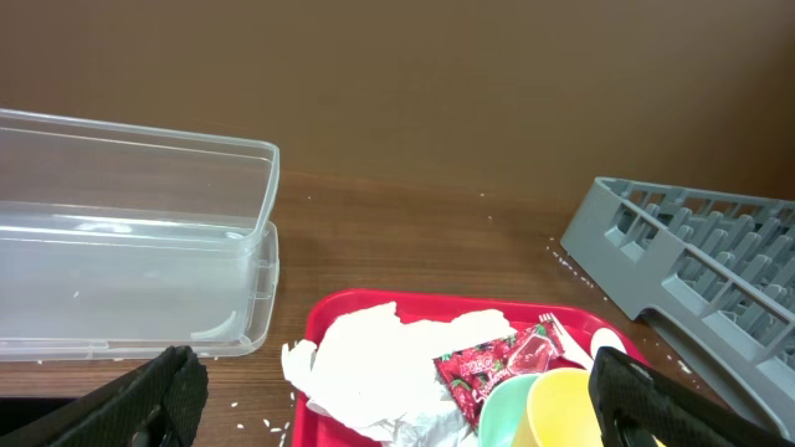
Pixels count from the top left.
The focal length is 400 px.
[INFO] the red tray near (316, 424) target offset from the fingertips: left by 52 mm / down by 160 mm / forward by 107 mm
[INFO] the small yellow cup distance to camera: 209 mm
[INFO] Wrist camera up/down from the gripper's centerline toward the small yellow cup: down
[INFO] lateral correction for the small yellow cup: right by 85 mm
